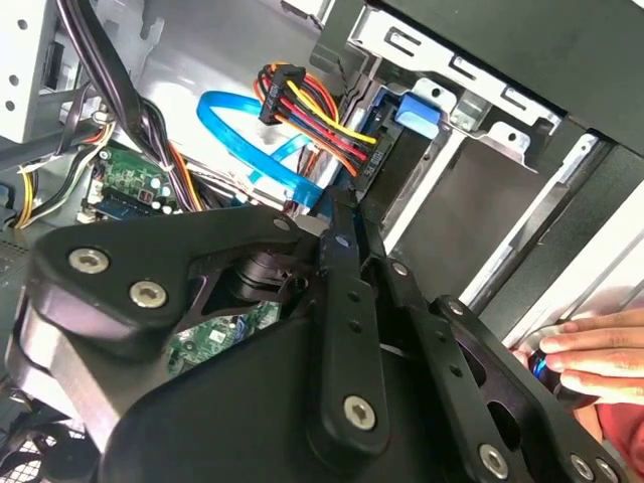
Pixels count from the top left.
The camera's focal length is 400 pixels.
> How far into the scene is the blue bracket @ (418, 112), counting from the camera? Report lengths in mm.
155
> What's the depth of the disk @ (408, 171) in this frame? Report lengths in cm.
16.8
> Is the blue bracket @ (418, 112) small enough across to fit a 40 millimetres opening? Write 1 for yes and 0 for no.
1
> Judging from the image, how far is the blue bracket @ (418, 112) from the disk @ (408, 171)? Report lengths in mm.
25
